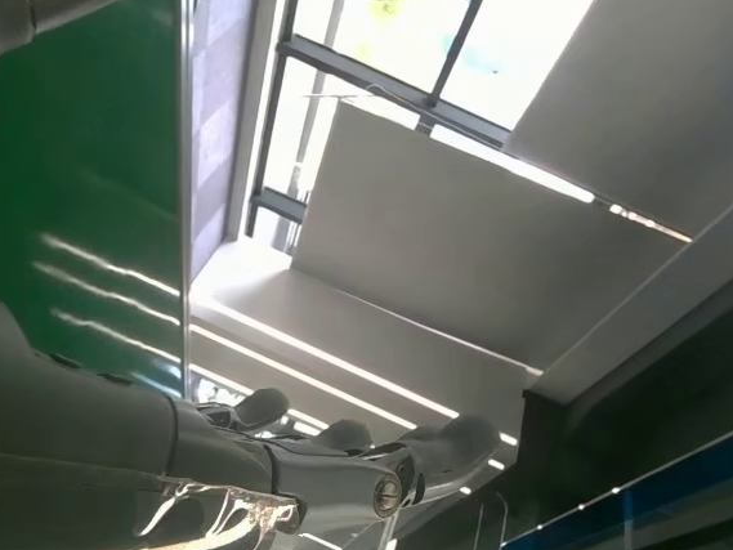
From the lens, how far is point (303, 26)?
11.669 feet

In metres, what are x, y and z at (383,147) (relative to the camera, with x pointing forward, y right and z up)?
(3.641, 0.109, 0.827)

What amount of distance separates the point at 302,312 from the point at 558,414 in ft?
7.67

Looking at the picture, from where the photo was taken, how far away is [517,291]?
418.7cm

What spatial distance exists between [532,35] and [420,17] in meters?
0.65

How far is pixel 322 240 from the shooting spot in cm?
437.6

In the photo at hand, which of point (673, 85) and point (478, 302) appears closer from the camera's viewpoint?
point (673, 85)

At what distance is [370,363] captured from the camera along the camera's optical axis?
443.6 centimetres

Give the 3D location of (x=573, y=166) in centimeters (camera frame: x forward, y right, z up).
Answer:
(342.1, 126.2, 65.6)

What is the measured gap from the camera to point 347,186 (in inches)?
155.28

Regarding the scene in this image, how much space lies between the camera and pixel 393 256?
4295 millimetres

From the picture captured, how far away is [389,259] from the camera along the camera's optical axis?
14.178 ft

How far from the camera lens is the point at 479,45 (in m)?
3.30

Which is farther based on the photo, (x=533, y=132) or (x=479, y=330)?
(x=479, y=330)

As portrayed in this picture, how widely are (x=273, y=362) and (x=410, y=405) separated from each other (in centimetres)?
113.3

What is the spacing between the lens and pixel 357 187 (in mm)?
3919

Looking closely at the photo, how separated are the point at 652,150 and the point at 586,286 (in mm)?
1105

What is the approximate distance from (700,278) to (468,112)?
1779 mm

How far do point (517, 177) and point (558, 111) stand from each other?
0.47 meters

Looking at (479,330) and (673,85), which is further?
(479,330)

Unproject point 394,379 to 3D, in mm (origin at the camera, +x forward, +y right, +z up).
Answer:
(4416, 226, -835)
